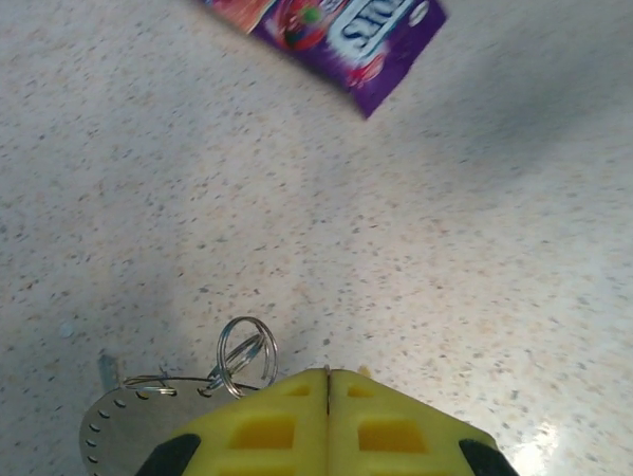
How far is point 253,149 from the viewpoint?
271 mm

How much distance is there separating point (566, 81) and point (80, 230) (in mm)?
372

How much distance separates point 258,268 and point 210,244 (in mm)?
31

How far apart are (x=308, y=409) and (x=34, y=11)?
13.95 inches

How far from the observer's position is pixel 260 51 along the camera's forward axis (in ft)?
0.997

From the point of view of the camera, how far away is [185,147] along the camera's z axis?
0.266m

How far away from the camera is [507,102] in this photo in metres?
0.312

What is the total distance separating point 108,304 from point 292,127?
0.518 feet

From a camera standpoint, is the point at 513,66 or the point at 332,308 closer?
the point at 332,308

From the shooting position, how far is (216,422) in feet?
0.222

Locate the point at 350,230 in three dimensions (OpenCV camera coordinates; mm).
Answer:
(21, -5, 256)

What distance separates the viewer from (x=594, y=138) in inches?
12.14

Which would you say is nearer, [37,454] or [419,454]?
[419,454]

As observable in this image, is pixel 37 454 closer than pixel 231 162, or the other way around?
pixel 37 454

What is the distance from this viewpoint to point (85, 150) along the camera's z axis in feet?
0.843

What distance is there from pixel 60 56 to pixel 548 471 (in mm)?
394

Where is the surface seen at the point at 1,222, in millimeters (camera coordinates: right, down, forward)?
(-178, -9, 234)

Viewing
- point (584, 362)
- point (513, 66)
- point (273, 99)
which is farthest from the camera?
point (513, 66)

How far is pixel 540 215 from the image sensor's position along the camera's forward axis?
0.276 m

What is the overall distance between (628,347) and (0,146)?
403 millimetres

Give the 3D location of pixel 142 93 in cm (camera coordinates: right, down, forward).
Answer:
(-11.7, -9.7, 27.8)

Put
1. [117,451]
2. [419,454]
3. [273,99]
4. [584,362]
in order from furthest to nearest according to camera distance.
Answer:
[273,99]
[584,362]
[117,451]
[419,454]

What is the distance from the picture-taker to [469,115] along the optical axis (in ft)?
0.994
